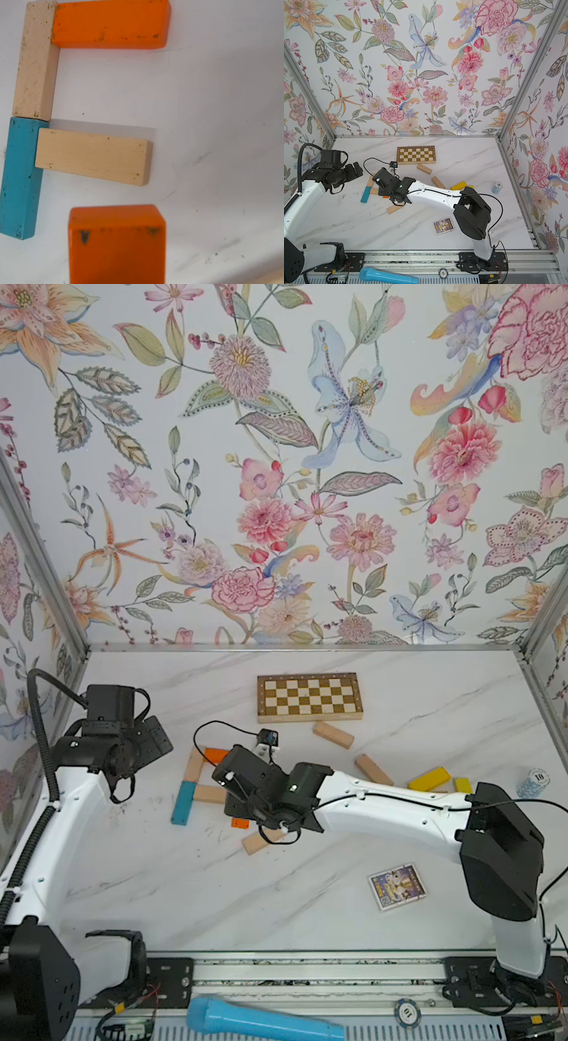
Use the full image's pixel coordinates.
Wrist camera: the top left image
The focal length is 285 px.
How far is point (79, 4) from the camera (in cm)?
21.5
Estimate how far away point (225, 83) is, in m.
0.184
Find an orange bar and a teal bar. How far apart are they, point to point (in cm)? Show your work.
Orange bar: at (112, 23), depth ≈ 20.4 cm
Teal bar: at (20, 178), depth ≈ 22.6 cm
Gap in the image plane ≈ 12.8 cm
Depth gap = 22.6 - 20.4 = 2.2 cm
Total distance = √(gap in the image plane² + depth gap²) = √(12.8² + 2.2²) = 13.0 cm
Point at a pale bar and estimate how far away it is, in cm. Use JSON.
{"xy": [92, 157], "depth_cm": 20.4}
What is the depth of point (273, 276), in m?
0.158
